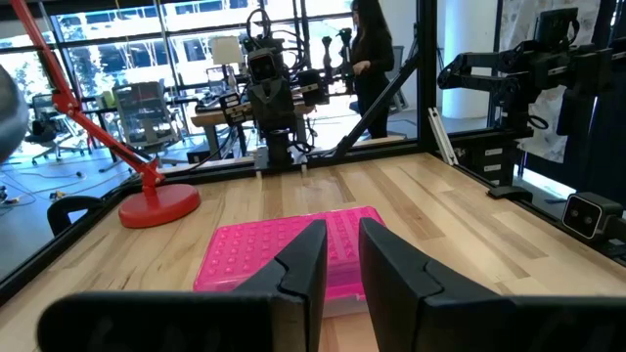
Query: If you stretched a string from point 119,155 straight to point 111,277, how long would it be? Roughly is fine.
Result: 0.28 m.
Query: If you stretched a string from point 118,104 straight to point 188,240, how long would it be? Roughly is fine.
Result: 3.96 m.
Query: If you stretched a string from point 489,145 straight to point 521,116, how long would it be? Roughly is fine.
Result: 0.10 m.
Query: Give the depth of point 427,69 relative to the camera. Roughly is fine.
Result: 0.75 m.
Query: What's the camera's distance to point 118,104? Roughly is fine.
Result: 3.71 m.
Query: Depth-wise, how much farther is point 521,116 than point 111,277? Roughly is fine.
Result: 0.37 m.
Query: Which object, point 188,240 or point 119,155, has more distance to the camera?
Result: Point 119,155.
